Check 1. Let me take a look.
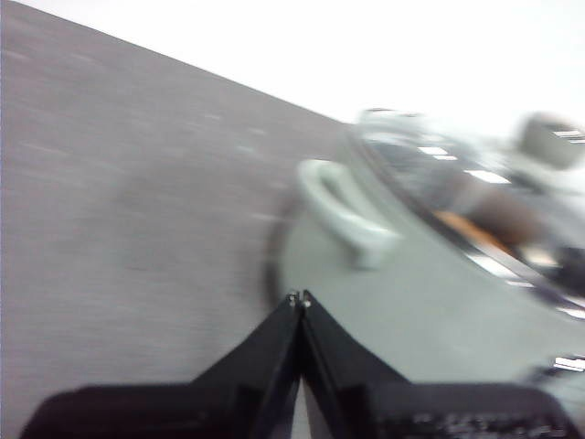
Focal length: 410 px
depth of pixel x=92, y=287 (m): 0.269
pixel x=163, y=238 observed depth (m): 0.333
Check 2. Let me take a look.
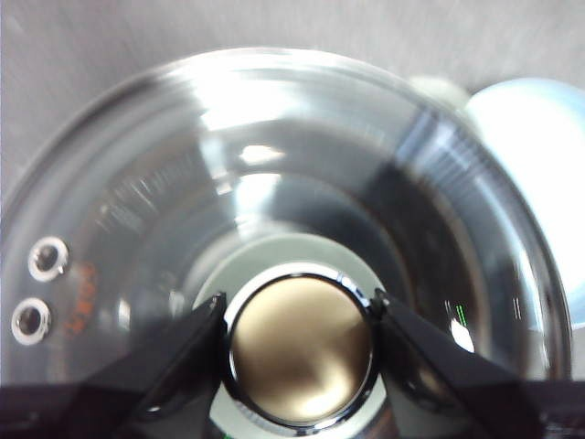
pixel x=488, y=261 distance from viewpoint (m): 0.172
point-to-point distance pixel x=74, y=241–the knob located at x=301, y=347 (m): 0.122
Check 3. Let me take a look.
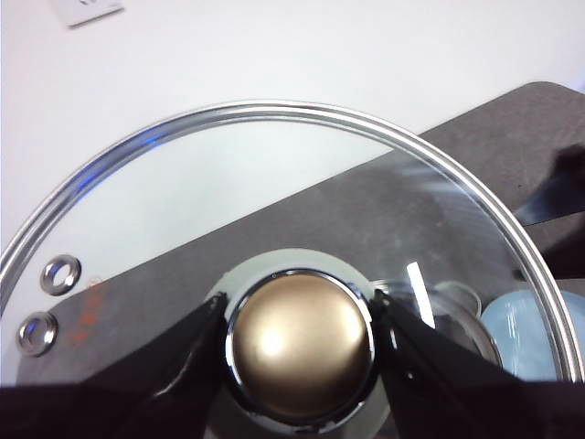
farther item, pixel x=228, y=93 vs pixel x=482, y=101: pixel x=482, y=101
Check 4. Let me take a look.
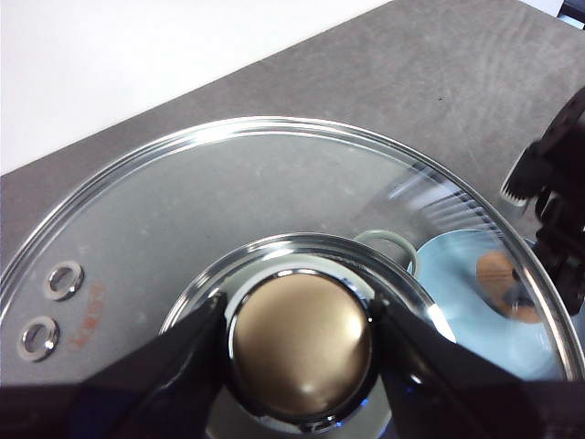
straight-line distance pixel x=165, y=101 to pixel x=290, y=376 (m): 0.709
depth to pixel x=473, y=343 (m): 0.428
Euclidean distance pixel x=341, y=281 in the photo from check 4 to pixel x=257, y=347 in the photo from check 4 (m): 0.028
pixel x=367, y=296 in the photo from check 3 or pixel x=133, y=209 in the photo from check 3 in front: pixel x=367, y=296 in the photo from check 3
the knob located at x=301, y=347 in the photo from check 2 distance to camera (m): 0.106
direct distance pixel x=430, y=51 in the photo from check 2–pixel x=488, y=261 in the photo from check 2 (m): 0.288
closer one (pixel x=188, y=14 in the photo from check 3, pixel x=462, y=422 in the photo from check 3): pixel x=462, y=422 in the photo from check 3
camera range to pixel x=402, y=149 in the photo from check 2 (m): 0.184
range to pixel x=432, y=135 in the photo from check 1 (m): 0.358
